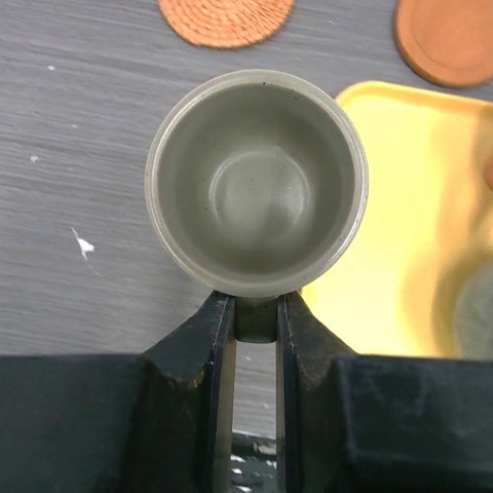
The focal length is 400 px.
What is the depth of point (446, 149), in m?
0.280
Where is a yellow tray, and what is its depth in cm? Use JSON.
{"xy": [432, 226], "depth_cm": 27.4}
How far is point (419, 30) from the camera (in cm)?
28.5
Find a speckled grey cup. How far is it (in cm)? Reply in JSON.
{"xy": [256, 164], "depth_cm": 13.6}
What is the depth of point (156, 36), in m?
0.282
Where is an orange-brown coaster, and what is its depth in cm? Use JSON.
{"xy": [457, 43], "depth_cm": 28.5}
